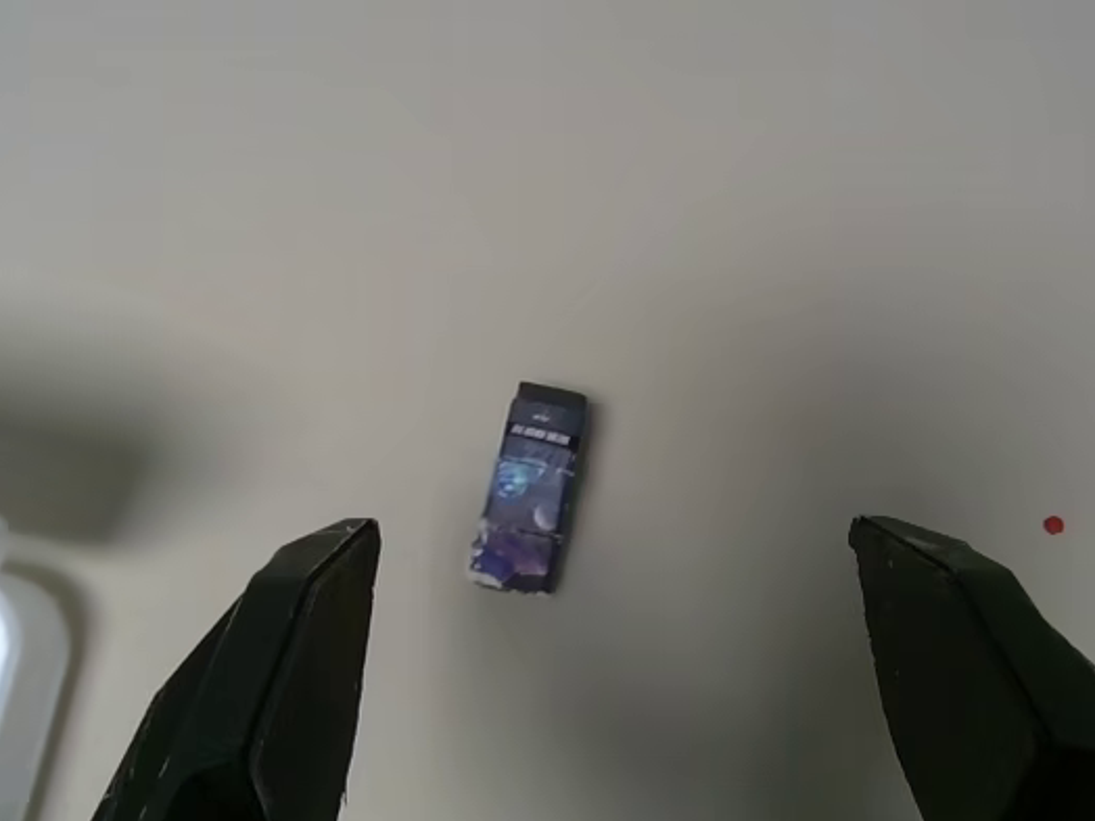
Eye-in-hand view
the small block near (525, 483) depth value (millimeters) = 166
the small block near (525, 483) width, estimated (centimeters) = 1.8
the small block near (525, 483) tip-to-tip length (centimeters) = 4.2
